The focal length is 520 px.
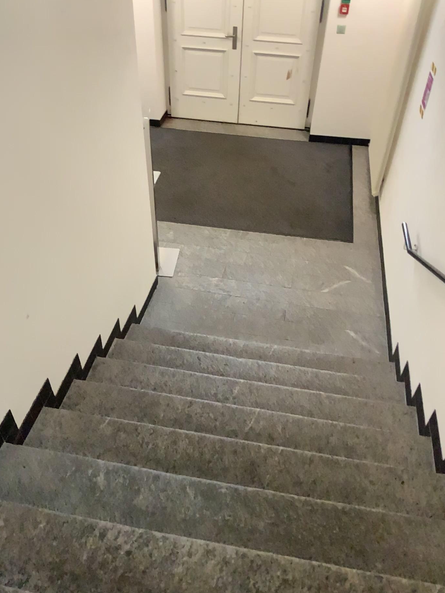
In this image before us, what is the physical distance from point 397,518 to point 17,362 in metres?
1.67

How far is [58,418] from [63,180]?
1137mm

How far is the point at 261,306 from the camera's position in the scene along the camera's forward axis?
4226 mm

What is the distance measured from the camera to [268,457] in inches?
92.8

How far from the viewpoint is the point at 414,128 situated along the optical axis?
3751mm

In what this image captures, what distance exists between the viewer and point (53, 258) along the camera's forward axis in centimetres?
243

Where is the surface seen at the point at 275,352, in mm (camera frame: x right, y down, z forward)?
(374, 395, 3635)

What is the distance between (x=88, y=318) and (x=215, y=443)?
108 cm

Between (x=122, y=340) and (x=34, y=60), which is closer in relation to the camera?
(x=34, y=60)

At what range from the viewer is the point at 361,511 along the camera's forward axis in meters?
2.03

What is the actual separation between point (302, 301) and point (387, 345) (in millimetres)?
785

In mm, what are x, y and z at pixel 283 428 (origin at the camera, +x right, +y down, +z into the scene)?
(308, 669, 2638)

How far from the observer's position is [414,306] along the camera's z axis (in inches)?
127

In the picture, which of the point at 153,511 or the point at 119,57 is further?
the point at 119,57

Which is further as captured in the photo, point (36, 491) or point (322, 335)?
point (322, 335)

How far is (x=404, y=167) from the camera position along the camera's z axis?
3824 millimetres

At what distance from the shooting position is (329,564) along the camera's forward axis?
1747mm

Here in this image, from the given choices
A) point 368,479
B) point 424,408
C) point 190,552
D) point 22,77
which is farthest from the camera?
point 424,408

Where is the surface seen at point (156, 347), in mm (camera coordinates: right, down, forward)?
(-443, 345, 3470)

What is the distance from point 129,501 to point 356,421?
1323mm

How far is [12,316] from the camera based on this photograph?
213 cm

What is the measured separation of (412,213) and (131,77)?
202 centimetres

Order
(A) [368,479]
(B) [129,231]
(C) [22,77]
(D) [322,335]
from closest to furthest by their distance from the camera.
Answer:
(C) [22,77], (A) [368,479], (B) [129,231], (D) [322,335]
